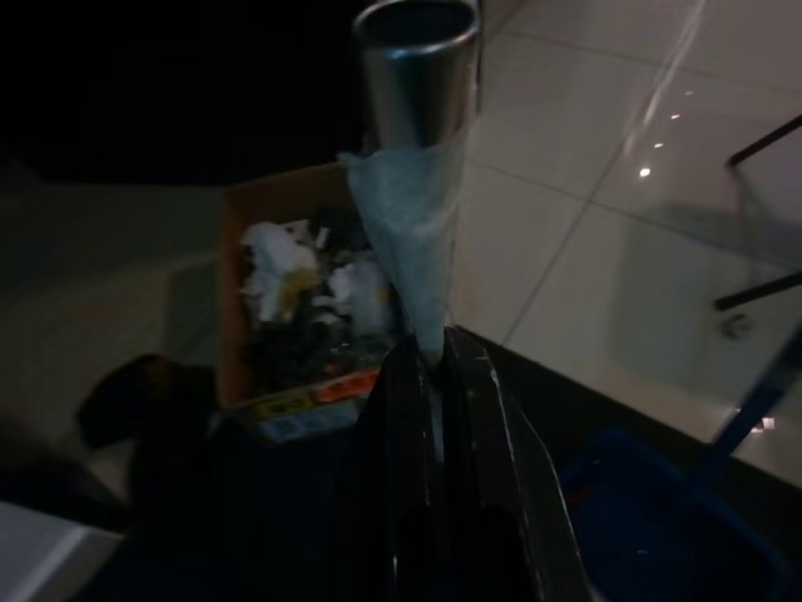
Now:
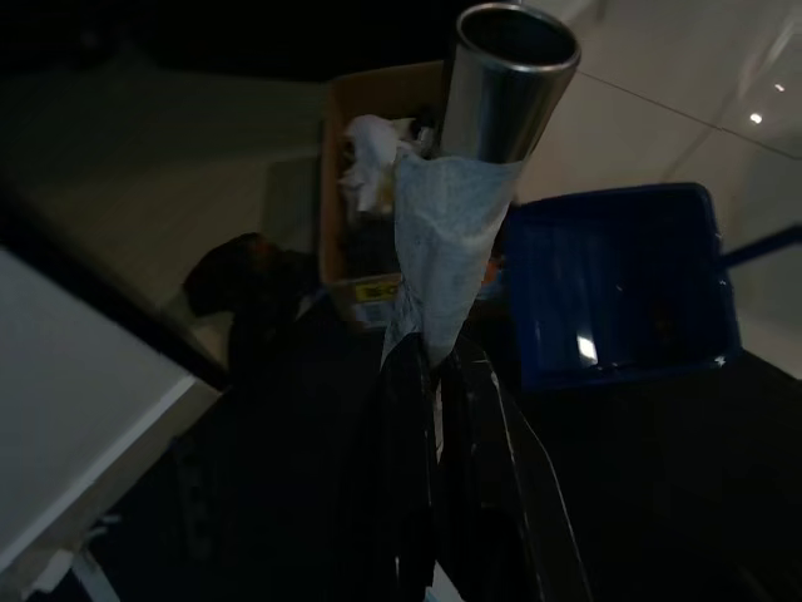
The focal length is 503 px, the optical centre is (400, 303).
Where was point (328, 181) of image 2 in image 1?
[225, 296]
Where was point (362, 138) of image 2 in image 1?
[259, 246]
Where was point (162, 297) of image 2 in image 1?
[53, 433]
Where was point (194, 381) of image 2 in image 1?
[89, 528]
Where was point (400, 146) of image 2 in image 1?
[297, 251]
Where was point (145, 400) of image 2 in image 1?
[27, 562]
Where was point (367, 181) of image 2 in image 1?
[267, 289]
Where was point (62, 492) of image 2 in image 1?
out of view
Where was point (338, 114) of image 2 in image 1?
[235, 222]
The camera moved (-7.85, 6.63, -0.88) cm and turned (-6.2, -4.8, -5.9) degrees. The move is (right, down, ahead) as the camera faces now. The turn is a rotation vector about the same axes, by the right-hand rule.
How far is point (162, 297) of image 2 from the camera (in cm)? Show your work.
Match in image 1: (53, 433)
Lens distortion: small
With the camera's turn undone = (53, 433) rotated by (6.2, 4.8, 5.9) degrees = (109, 340)
Parallax in x = 109 - 162 = -53 px
Pixels from centre = 109 - 400 = -291 px
Depth = (focal length * move right - pixels from centre * move ahead) / parallax = (503 * (-7.85) - (-291) * (-0.88)) / (-53) = (-3948.55 - 256.08) / (-53) = -4204.63 / (-53) = 79.3 cm
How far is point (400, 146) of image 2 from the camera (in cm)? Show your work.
Match in image 1: (297, 251)
Lens distortion: small
With the camera's turn undone = (297, 251) rotated by (6.2, 4.8, 5.9) degrees = (347, 188)
Parallax in x = 347 - 400 = -53 px
Pixels from centre = 347 - 400 = -53 px
Depth = (focal length * move right - pixels from centre * move ahead) / parallax = (503 * (-7.85) - (-53) * (-0.88)) / (-53) = (-3948.55 - 46.64) / (-53) = -3995.19 / (-53) = 75.4 cm
